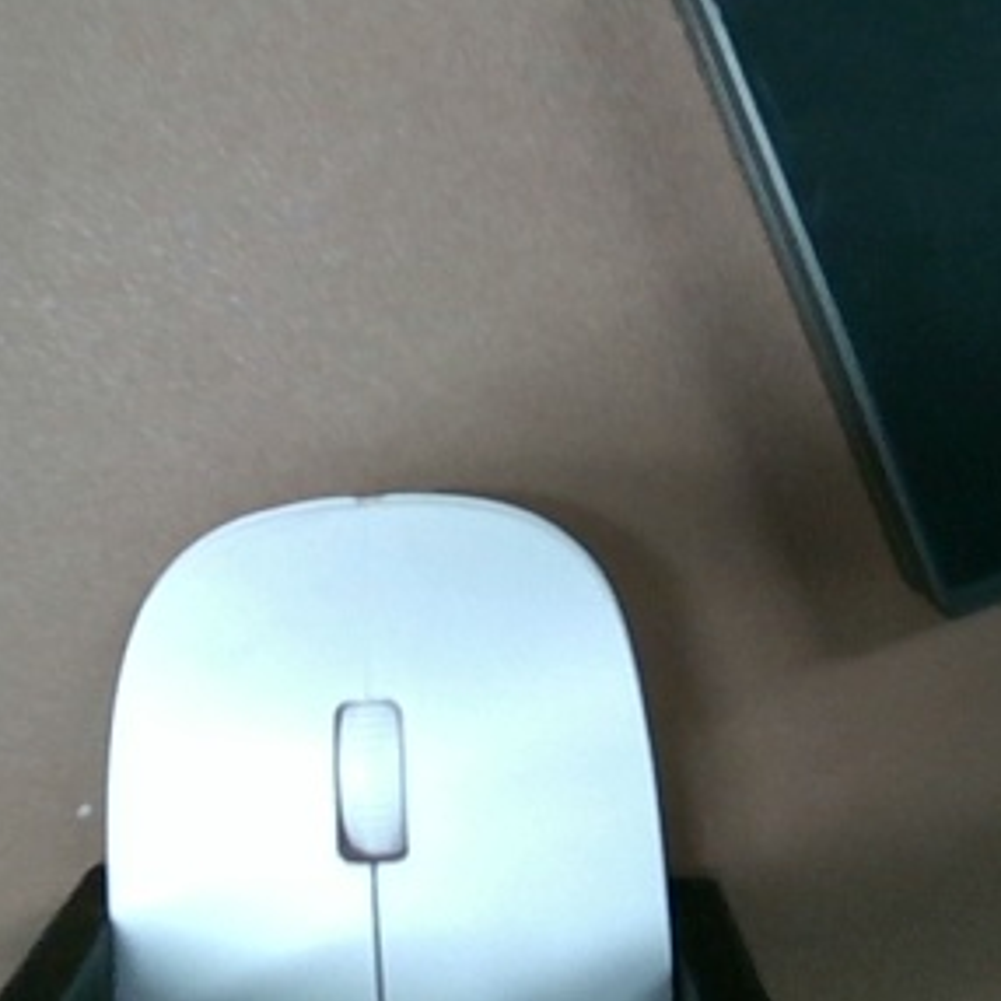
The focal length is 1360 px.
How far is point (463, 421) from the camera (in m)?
0.155
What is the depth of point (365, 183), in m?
0.154
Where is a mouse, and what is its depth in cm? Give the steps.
Pixel: (386, 817)
Edge pixels: (111, 885), (663, 867)
Span in the image = sqrt((663 - 111)^2 + (885 - 867)^2) = 552 px
Actual span ≈ 5.7 cm
Depth = focal length * actual span / span in the image = 1360 * 5.7 / 552 = 14.0 cm
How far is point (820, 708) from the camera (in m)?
0.154
